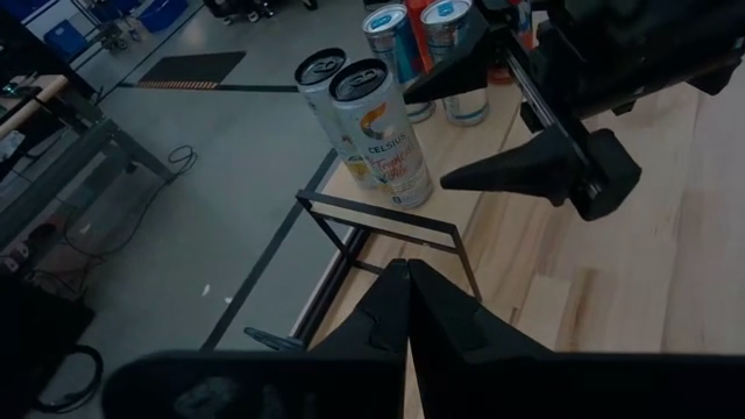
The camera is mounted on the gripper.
(1) Before I do anything, I need to know how wide the silver can at column 368, row 99 is.
Solution: 54 millimetres
(2) What would the silver can at column 368, row 99 measure tip to tip?
Solution: 159 millimetres
(3) Pick the farther one: the blue can at column 387, row 25 or the silver can at column 368, row 99.
Solution: the blue can
